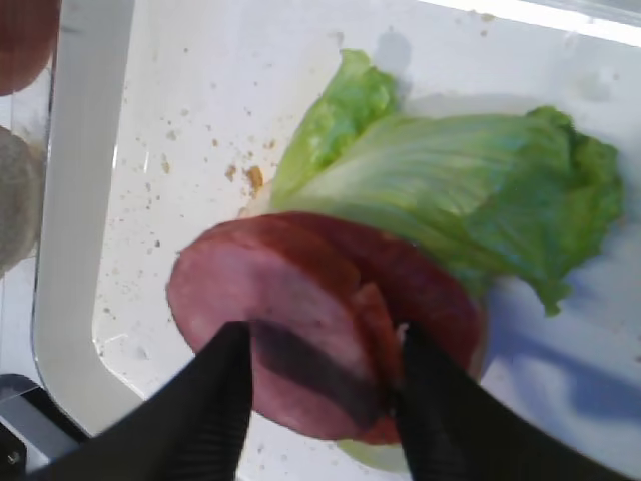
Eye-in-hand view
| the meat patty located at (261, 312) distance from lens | 11 cm |
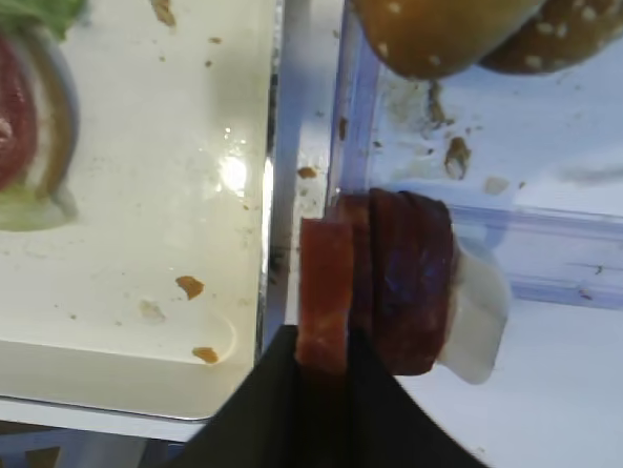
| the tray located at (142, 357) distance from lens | 23 cm |
